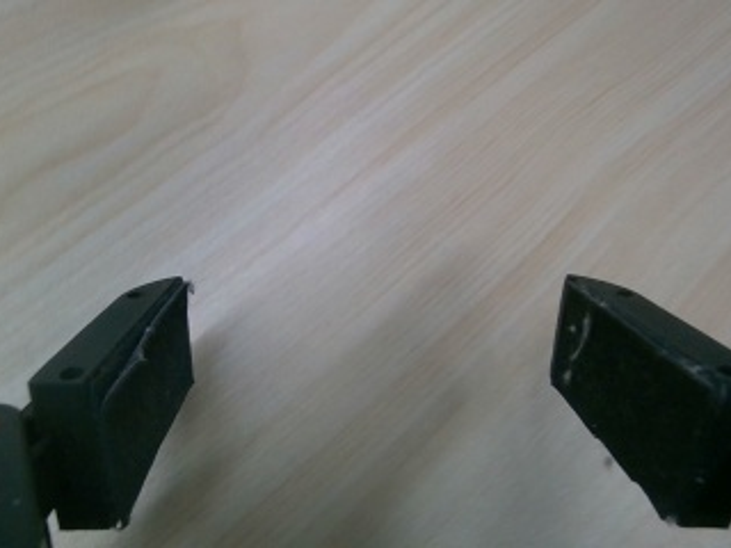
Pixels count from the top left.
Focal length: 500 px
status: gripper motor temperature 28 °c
quick q: the worktop at [318, 149] under 8.2 cm from the cam? Answer yes or no.
Answer:
No
the point at [263, 503] further than 26 cm from cam
Answer yes or no.
Answer:
No
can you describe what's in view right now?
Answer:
the view is mostly a bare, light wood-grain surface with some soft shadows on it. two dark gripper fingers stick in from the lower left and lower right, with an open gap between them. there's no object between the fingers.
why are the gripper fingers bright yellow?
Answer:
they aren't yellow, the gripper fingers are black or very dark.
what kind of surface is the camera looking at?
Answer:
it's a pale surface with a light wood grain pattern.
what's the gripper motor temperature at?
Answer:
the gripper motor temperature is 28 °c.
